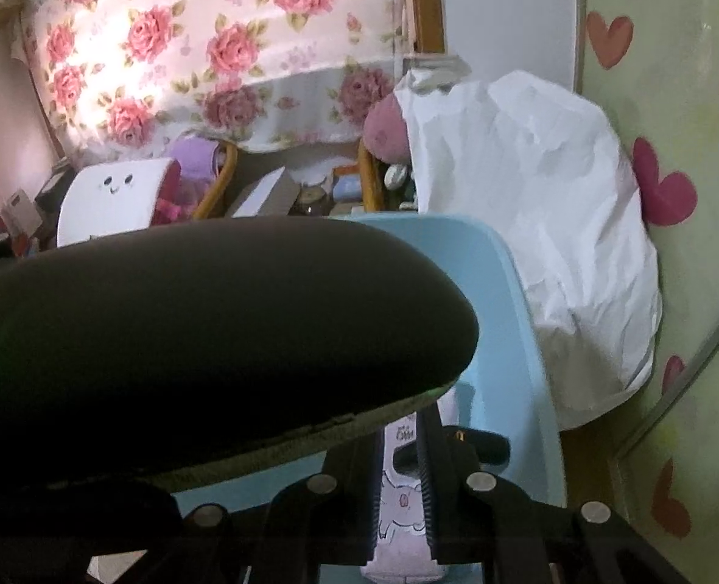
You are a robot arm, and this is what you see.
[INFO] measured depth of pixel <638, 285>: 53.2 centimeters
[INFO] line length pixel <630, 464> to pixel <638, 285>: 51.8 centimeters
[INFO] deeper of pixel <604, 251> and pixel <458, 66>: pixel <458, 66>
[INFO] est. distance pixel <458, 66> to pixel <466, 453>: 104.1 centimeters
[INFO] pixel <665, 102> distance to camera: 45.9 centimeters
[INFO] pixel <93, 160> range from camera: 107.1 centimeters
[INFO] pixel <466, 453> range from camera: 9.1 centimeters
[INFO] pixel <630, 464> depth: 69.2 centimeters
